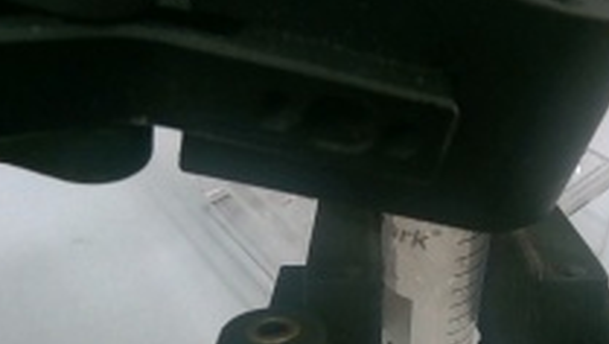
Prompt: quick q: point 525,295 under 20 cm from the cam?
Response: yep

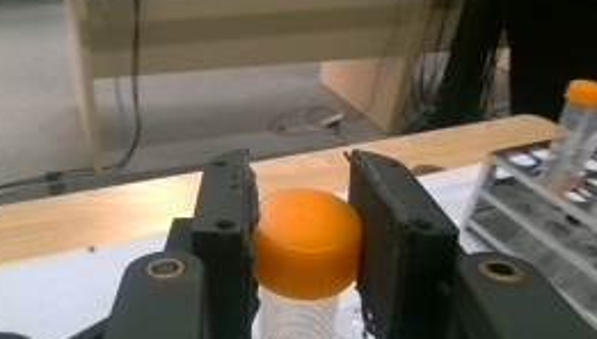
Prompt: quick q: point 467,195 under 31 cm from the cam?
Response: nope

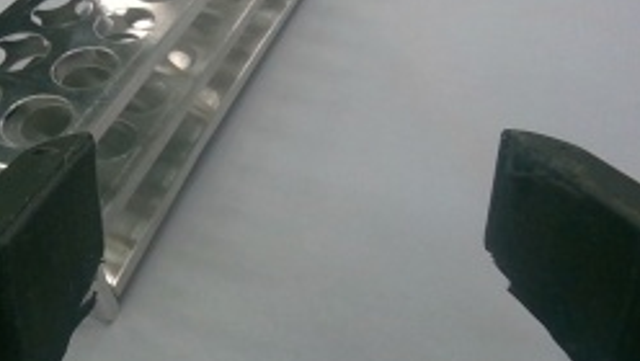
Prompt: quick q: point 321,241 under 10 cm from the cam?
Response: nope

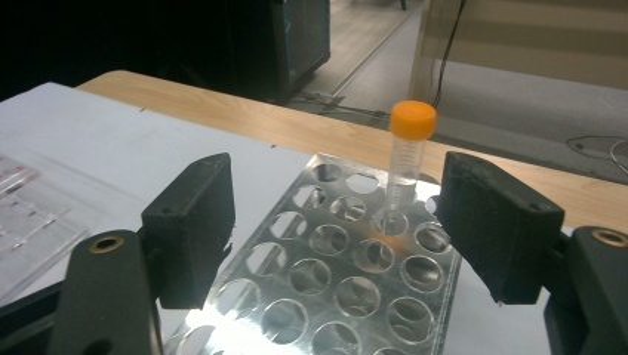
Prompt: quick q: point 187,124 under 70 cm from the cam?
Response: yep

